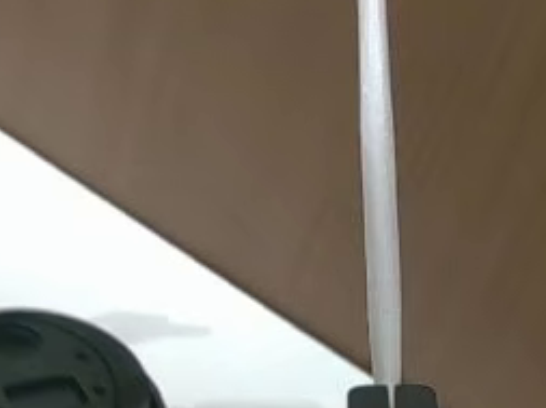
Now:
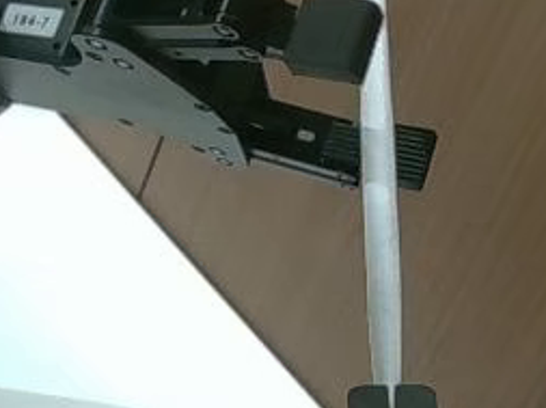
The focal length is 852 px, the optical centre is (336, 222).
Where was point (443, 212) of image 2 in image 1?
[247, 7]
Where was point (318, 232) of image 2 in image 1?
[117, 57]
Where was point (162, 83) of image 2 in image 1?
moved
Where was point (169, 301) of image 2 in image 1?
out of view
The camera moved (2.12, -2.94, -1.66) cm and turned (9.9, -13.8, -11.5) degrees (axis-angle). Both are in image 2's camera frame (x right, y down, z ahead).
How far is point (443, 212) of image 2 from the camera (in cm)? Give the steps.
Same point in image 1: (247, 7)
Lens distortion: small
With the camera's turn undone = (247, 7) rotated by (-9.9, 13.8, 11.5) degrees = (481, 164)
Shift in y = 164 - 212 = -48 px
Pixels from centre = 164 - 222 = -58 px
Depth = (focal length * move down - pixels from centre * move ahead) / shift = (852 * (-2.94) - (-58) * (-1.66)) / (-48) = (-2504.88 - 96.28) / (-48) = -2601.16 / (-48) = 54.2 cm
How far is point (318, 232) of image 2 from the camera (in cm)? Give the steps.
Same point in image 1: (117, 57)
Lens distortion: small
With the camera's turn undone = (117, 57) rotated by (-9.9, 13.8, 11.5) degrees = (349, 190)
Shift in y = 190 - 232 = -42 px
Pixels from centre = 190 - 222 = -32 px
Depth = (focal length * move down - pixels from centre * move ahead) / shift = (852 * (-2.94) - (-32) * (-1.66)) / (-42) = (-2504.88 - 53.12) / (-42) = -2558 / (-42) = 60.9 cm
